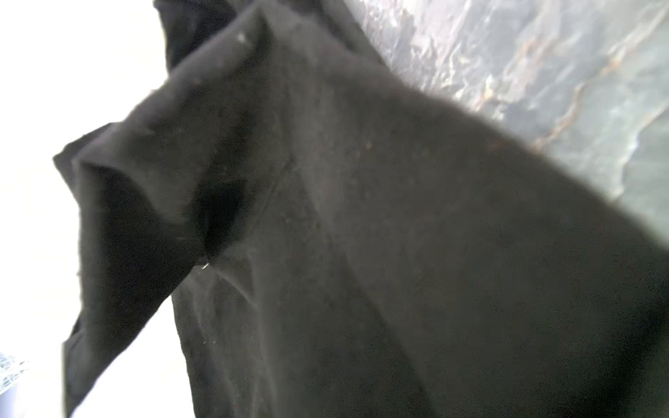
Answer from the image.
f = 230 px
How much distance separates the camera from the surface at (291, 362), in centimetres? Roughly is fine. 9cm
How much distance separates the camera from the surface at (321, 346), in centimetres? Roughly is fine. 9cm
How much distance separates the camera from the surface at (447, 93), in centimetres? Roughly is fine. 8cm
